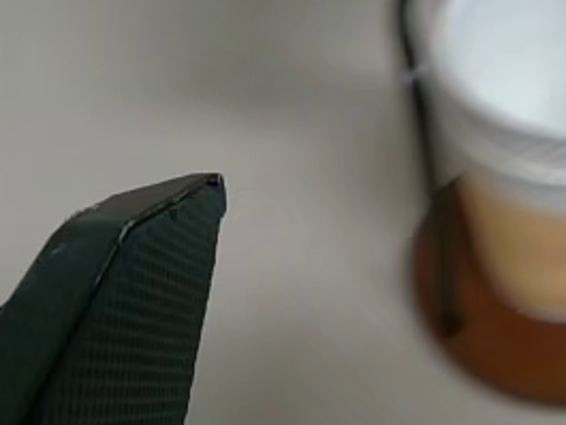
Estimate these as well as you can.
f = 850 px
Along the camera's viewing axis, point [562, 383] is 26.0cm out.
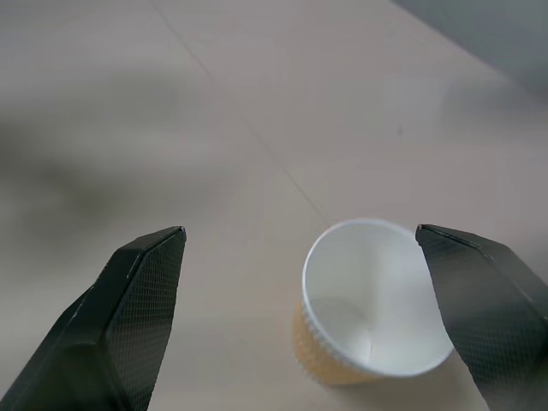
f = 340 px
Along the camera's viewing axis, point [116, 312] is 6.1cm out.
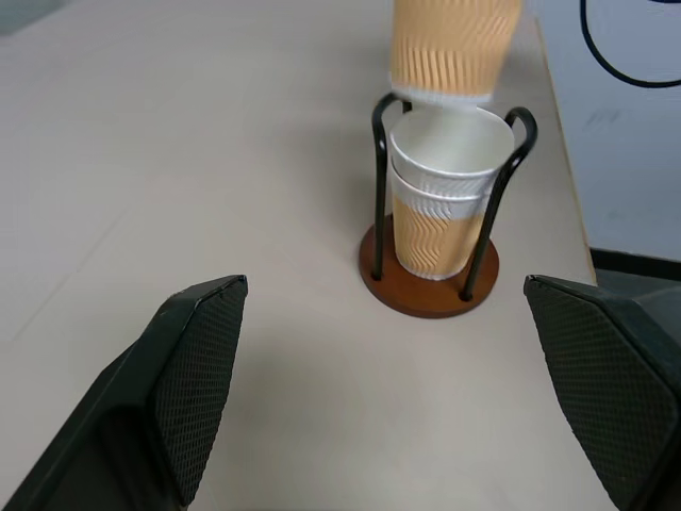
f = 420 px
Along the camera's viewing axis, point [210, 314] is 8.1cm out.
